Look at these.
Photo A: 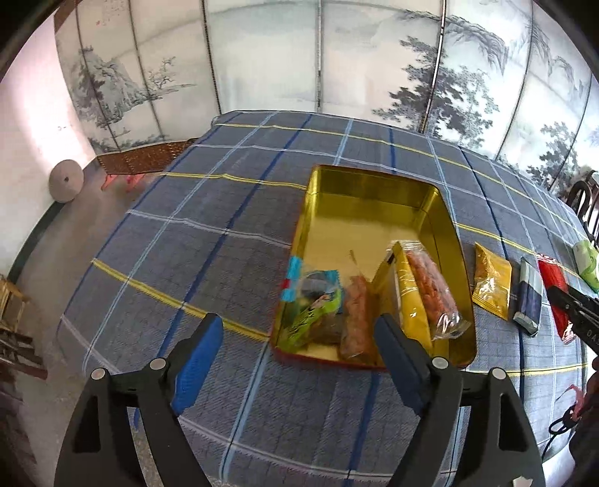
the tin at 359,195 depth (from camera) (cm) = 30.9
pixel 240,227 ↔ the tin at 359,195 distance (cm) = 16.9
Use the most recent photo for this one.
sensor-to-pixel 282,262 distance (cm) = 25.5
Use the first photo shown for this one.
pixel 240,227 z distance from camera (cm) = 28.8
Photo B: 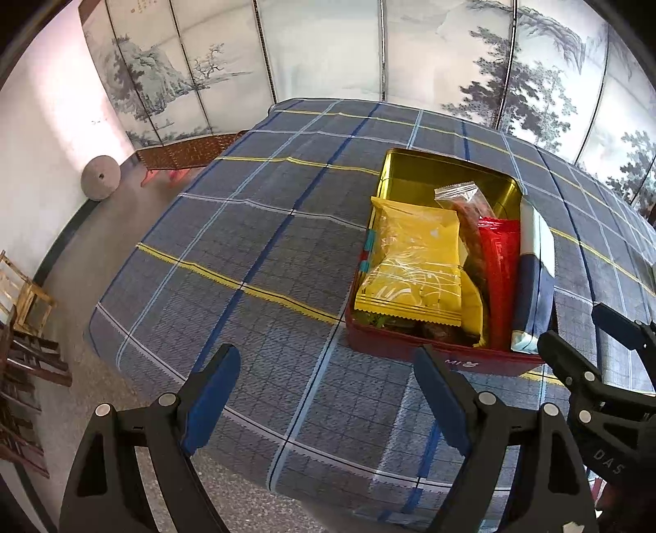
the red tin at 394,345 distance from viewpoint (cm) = 16.1
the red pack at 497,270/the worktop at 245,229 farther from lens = worktop
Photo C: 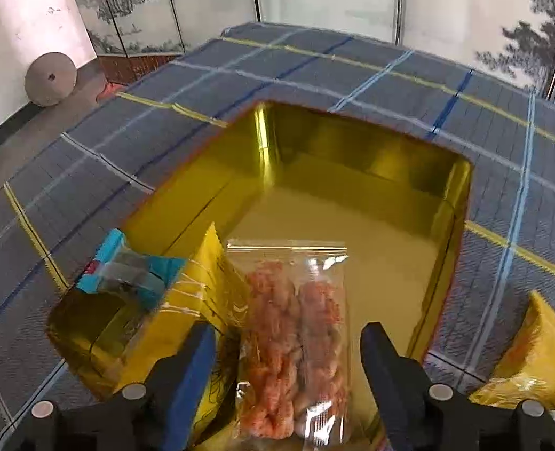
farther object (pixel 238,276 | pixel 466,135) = pixel 466,135
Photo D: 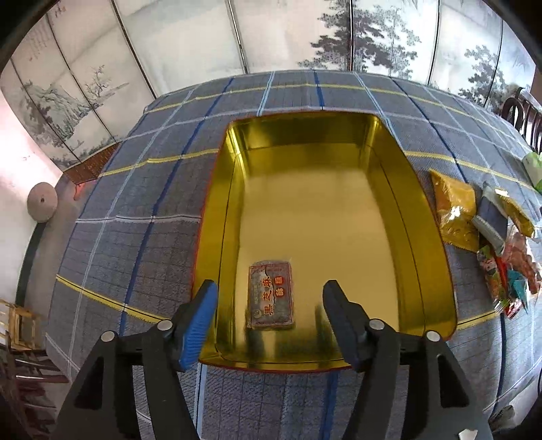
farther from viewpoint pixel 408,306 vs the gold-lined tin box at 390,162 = gold-lined tin box at 390,162
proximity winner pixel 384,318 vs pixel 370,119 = pixel 384,318
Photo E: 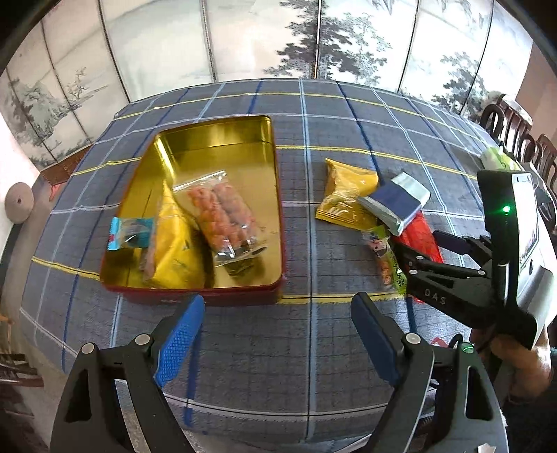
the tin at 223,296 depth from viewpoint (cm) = 15.4
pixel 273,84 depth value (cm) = 44.3
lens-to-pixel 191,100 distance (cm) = 41.6
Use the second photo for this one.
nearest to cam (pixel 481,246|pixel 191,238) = pixel 481,246
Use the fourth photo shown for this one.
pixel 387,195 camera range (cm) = 19.3
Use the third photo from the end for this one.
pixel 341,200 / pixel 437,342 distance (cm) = 12.5
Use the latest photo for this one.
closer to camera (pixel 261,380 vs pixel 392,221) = pixel 261,380
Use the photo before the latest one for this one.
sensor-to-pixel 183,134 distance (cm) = 30.8
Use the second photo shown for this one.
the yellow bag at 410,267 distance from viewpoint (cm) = 15.9
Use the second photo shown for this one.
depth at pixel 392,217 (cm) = 17.6
